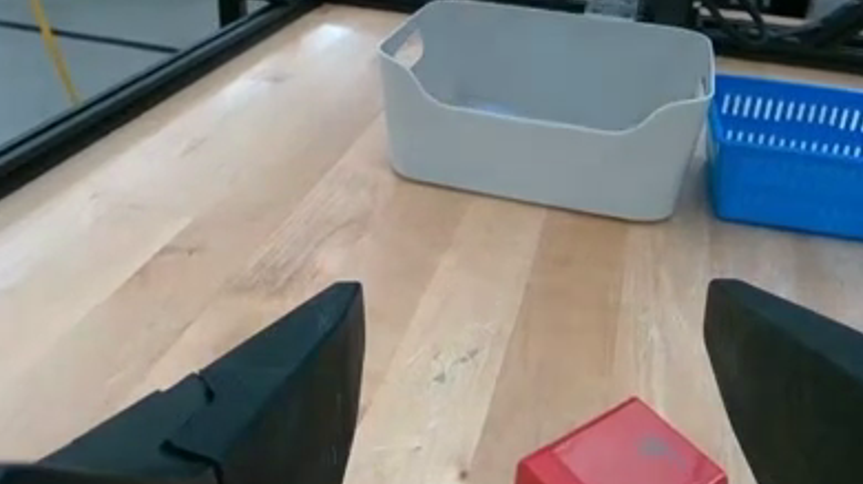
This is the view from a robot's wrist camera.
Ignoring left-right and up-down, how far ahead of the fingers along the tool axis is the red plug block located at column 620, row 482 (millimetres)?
87 millimetres
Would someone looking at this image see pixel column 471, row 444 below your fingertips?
yes
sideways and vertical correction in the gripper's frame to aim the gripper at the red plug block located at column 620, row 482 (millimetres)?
39 millimetres right / 116 millimetres down
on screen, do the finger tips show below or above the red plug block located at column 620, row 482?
above
